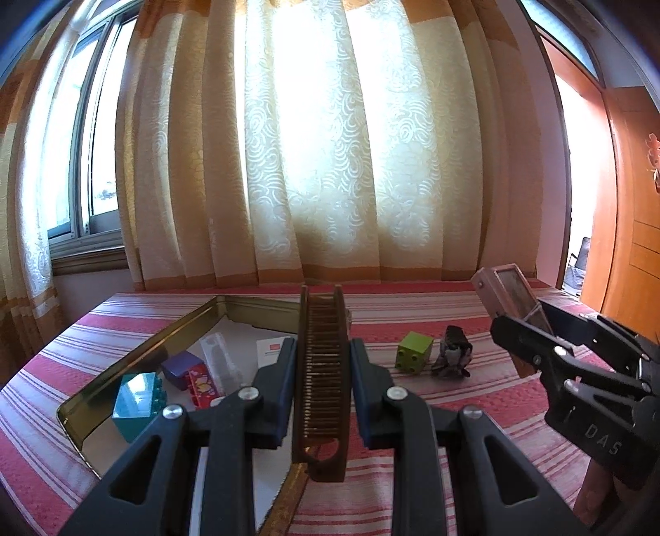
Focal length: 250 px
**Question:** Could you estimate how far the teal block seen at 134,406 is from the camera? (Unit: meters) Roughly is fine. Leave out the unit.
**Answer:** 0.14

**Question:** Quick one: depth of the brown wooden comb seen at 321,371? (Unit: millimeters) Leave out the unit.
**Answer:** 104

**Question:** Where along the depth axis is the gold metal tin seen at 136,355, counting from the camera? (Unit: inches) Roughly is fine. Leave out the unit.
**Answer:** 8

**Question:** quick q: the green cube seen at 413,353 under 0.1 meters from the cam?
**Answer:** No.

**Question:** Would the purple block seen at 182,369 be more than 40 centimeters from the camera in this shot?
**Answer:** No.

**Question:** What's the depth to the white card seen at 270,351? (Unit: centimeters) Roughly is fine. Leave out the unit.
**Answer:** 25

